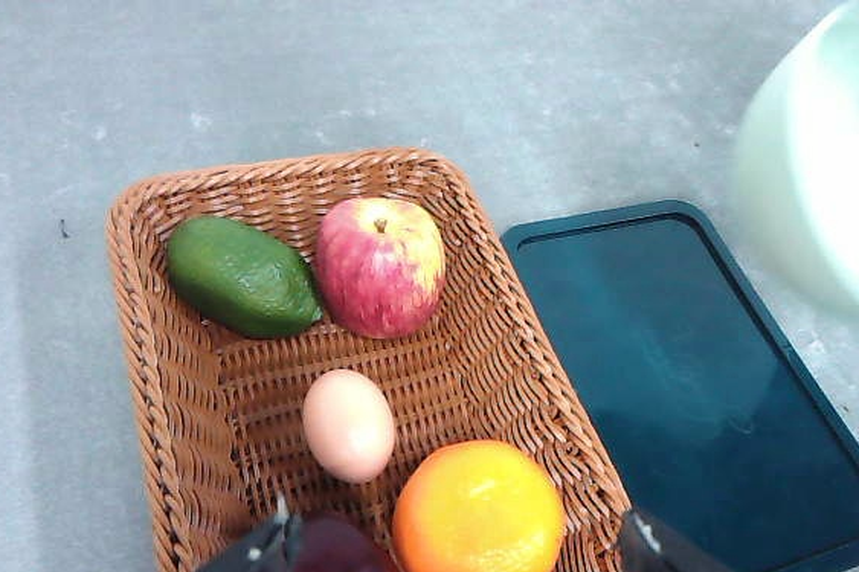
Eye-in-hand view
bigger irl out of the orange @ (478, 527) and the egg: the orange
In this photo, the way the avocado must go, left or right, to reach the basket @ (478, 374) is right.
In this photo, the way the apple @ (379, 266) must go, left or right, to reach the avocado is left.
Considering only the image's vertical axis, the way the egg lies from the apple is down.
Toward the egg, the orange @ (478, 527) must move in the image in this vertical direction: up.
